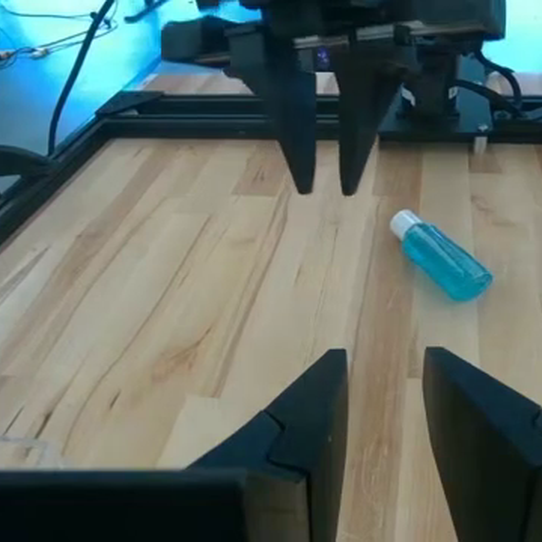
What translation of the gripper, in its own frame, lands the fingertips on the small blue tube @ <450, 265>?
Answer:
Right 6.3 cm, down 5.4 cm, forward 22.4 cm.
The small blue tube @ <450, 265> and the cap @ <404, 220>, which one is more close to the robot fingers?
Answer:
The small blue tube.
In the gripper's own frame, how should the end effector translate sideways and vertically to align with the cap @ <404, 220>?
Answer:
Right 3.5 cm, down 3.4 cm.
